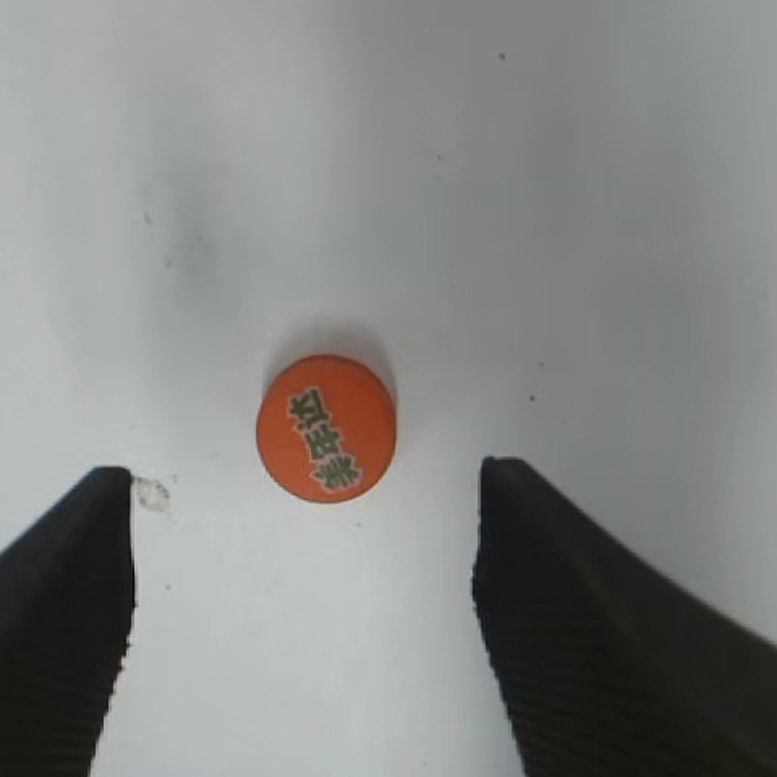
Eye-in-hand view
The camera is separated from the orange cap by 15.3 centimetres.
The side offset from the fingertips to the orange cap works out to 0.5 centimetres right.
